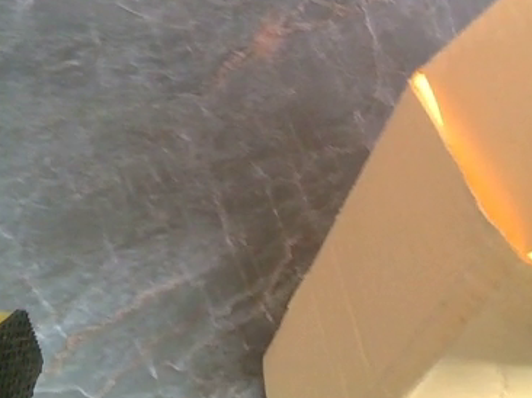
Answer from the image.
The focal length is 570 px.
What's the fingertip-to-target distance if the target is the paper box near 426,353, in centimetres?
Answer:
That's about 2.1 centimetres.
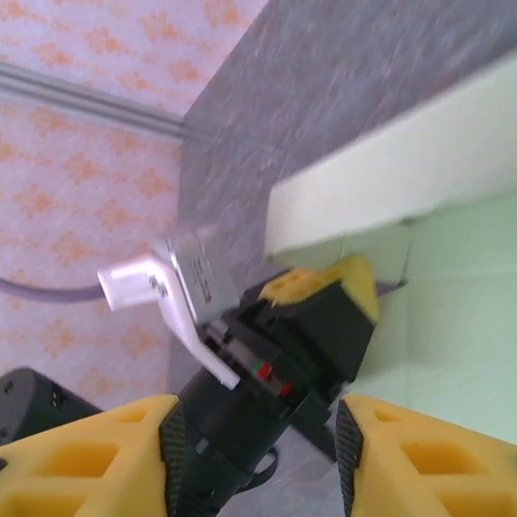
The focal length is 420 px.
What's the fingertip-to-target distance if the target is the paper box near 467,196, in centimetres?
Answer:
That's about 8.3 centimetres.
